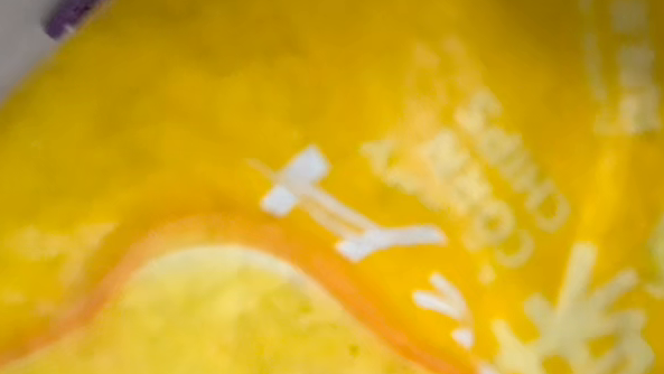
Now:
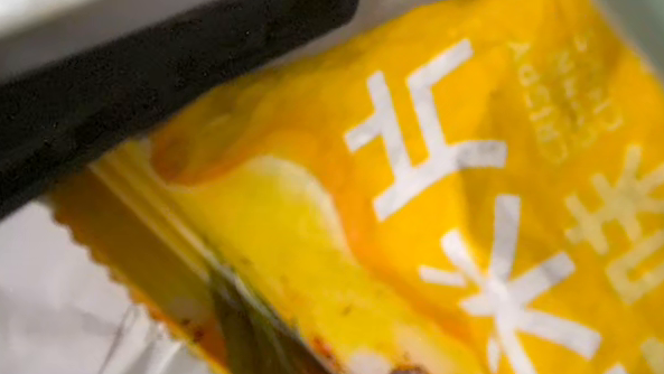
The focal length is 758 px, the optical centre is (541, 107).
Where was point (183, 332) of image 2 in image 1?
moved
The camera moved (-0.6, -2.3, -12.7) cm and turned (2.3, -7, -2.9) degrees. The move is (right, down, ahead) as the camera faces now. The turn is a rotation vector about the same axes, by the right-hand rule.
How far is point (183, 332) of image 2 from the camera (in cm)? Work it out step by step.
In image 1: it moved, so can't triangulate
Estimated depth ~ 9.8 cm
